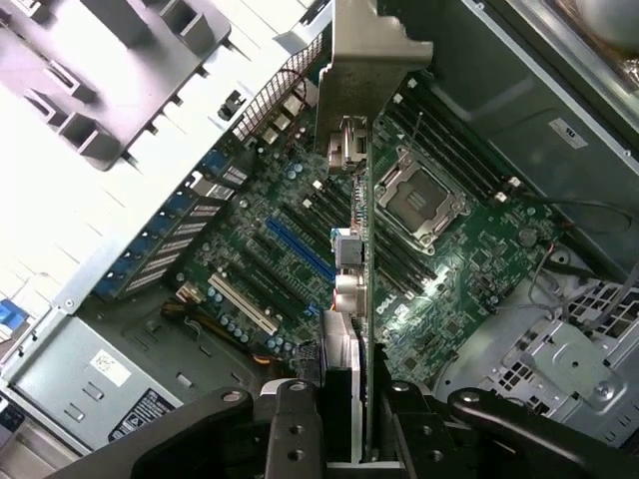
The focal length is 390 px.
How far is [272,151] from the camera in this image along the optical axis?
395mm

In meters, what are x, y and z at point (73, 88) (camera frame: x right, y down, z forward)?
(-0.238, -0.152, 0.377)

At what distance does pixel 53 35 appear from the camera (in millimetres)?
398

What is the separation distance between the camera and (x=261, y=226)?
1.323 ft

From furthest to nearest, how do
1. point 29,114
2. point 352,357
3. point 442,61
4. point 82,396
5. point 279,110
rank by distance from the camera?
point 29,114 → point 279,110 → point 442,61 → point 82,396 → point 352,357

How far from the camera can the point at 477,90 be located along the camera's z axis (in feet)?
1.121

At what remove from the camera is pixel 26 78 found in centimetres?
39.8

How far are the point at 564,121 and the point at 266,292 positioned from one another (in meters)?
0.300

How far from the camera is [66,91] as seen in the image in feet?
1.243

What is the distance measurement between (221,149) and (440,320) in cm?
28.2

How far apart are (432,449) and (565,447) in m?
0.029

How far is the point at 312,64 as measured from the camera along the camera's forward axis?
358mm

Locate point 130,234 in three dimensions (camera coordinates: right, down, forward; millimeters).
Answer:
(-122, -7, 254)

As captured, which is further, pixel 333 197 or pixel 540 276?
pixel 540 276

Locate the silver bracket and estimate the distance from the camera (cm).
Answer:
(374, 60), 9.3 cm

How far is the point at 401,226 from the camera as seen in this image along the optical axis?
40.4cm

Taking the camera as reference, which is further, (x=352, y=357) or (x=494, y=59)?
(x=494, y=59)

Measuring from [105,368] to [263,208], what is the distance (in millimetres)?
204
